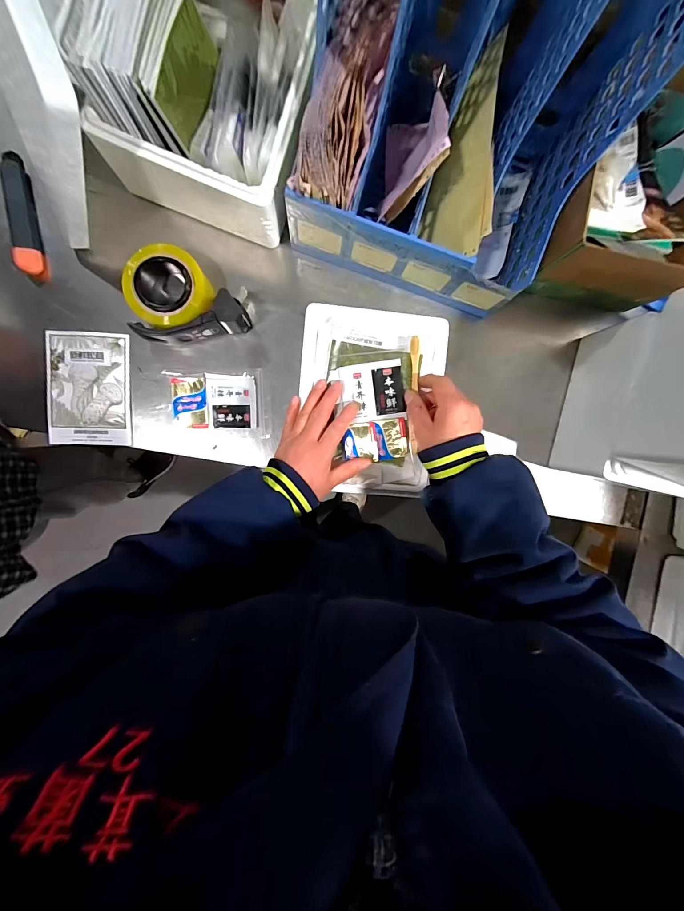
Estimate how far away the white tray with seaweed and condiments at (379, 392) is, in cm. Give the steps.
Endpoints: (373, 309), (374, 493)
Physical span ≈ 22.5 cm
Apparent span = √((374 − 373)² + (493 − 309)²) = 184 px
Focal length ≈ 350 px
Depth = focal length × physical span ÷ apparent span = 350 × 22.5 ÷ 184 = 42.8 cm
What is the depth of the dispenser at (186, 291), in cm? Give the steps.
Endpoints: (123, 297), (245, 297)
Physical span ≈ 17.5 cm
Apparent span = 245 − 123 = 122 px
Depth = focal length × physical span ÷ apparent span = 350 × 17.5 ÷ 122 = 50.2 cm
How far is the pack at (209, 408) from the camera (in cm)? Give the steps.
Endpoints: (170, 405), (263, 404)
Physical span ≈ 14.3 cm
Apparent span = √((263 − 170)² + (405 − 404)²) = 93 px
Depth = focal length × physical span ÷ apparent span = 350 × 14.3 ÷ 93 = 53.8 cm
